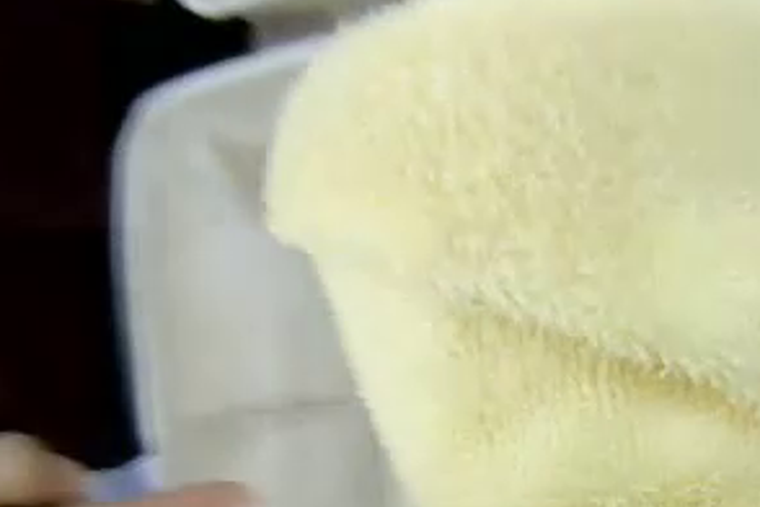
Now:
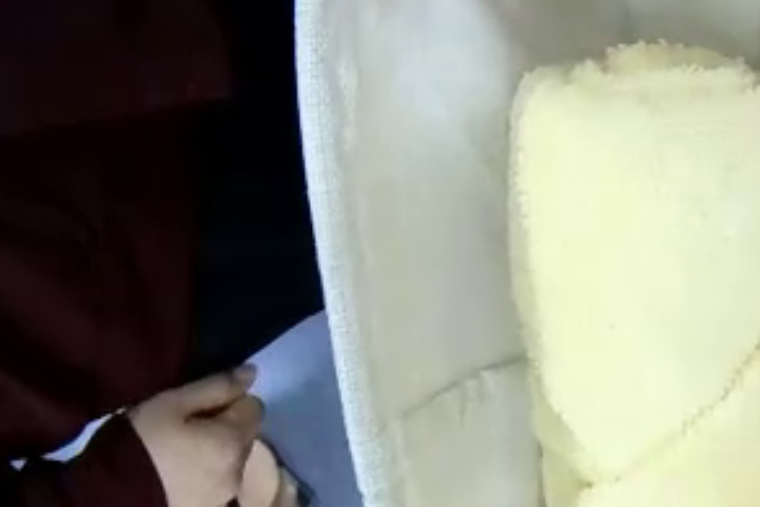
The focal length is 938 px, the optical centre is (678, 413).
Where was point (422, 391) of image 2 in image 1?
[198, 409]
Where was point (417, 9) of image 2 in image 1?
[200, 185]
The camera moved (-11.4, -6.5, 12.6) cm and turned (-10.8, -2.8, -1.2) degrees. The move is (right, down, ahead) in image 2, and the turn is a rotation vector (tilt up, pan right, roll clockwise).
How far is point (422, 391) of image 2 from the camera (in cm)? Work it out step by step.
Match in image 1: (198, 409)
Lens distortion: too large to triangulate
Estimated depth ≈ 21.9 cm
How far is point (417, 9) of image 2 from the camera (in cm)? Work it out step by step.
Match in image 1: (200, 185)
Lens distortion: too large to triangulate
Estimated depth ≈ 19.6 cm
